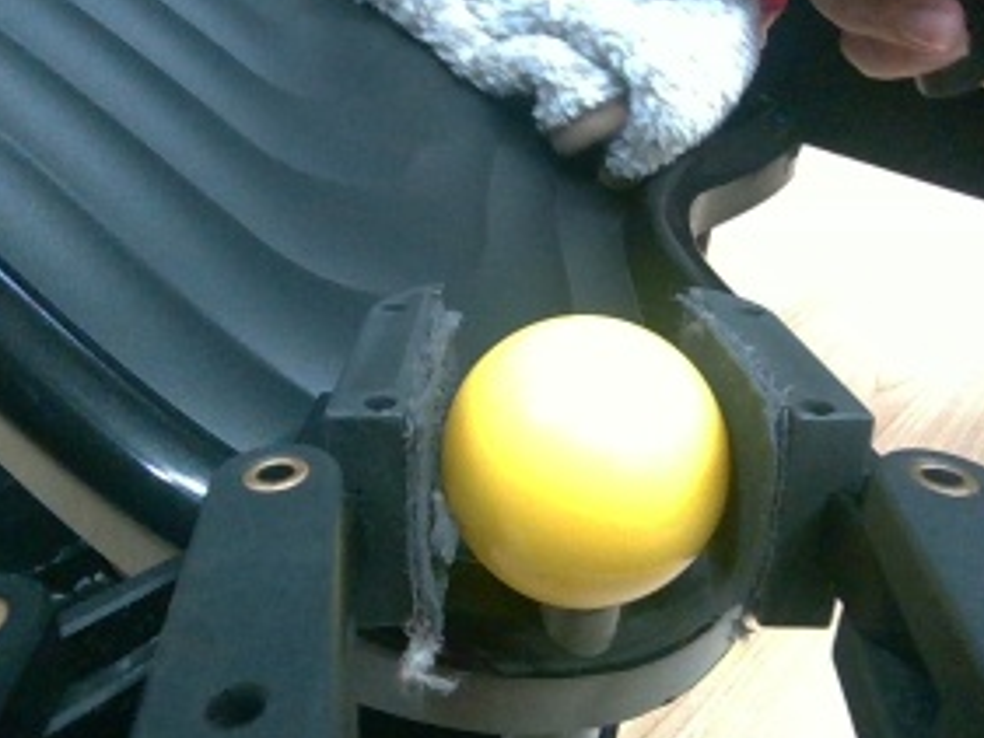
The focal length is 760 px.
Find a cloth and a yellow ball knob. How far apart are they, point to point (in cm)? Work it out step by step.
Cloth: pixel (576, 15), depth ≈ 19.2 cm
Yellow ball knob: pixel (586, 452), depth ≈ 7.9 cm
Gap in the image plane ≈ 9.3 cm
Depth gap = 19.2 − 7.9 = 11.3 cm
Distance = √(gap in the image plane² + depth gap²) = √(9.3² + 11.3²) = 14.6 cm
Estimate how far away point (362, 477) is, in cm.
7.5
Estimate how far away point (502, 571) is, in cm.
8.3
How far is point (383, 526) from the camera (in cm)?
7.6
